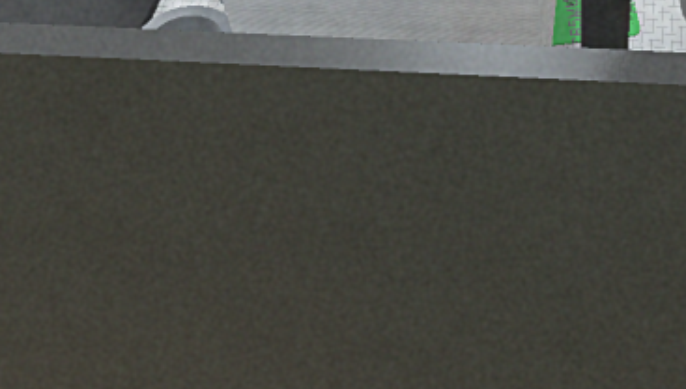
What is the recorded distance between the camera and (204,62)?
2.078 ft

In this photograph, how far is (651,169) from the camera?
0.639m

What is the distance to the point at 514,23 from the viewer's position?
1.035 m

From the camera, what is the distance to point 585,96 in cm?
60.2

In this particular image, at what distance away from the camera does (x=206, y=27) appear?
1.277 metres

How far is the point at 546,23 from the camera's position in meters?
1.123
